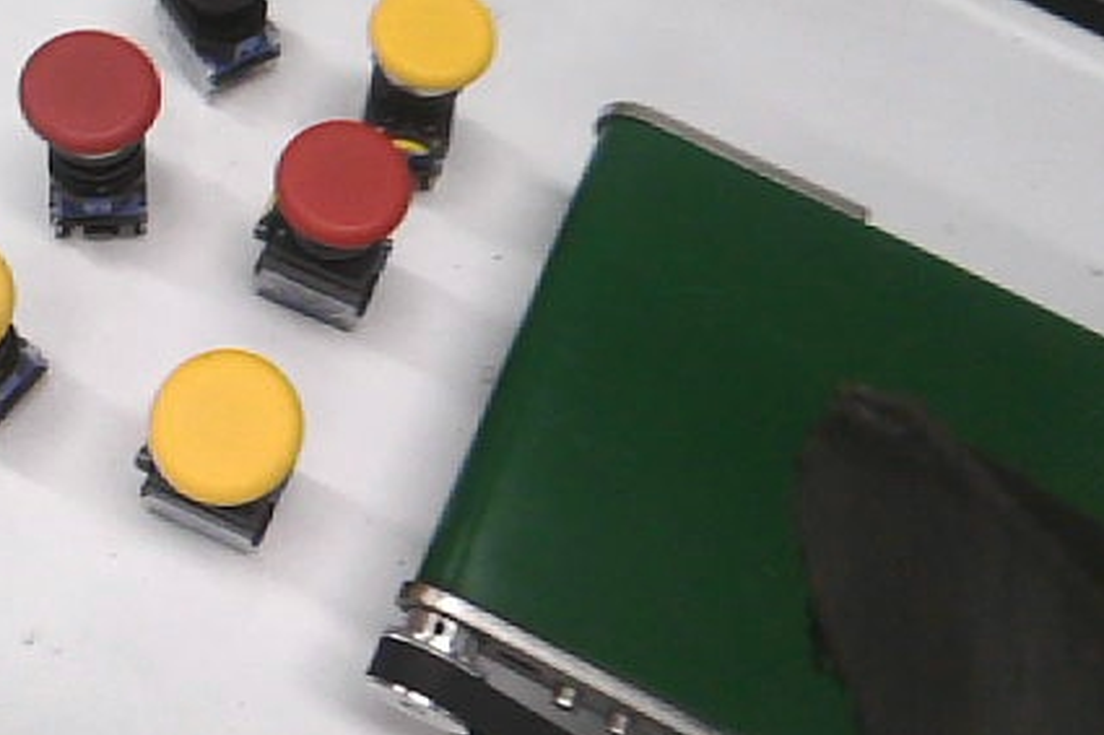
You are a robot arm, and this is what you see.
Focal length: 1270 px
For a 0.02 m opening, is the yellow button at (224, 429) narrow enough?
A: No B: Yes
A

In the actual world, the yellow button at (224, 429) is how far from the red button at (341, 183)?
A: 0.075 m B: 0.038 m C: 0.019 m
A

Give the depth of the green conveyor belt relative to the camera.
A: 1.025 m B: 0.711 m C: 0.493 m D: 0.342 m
D

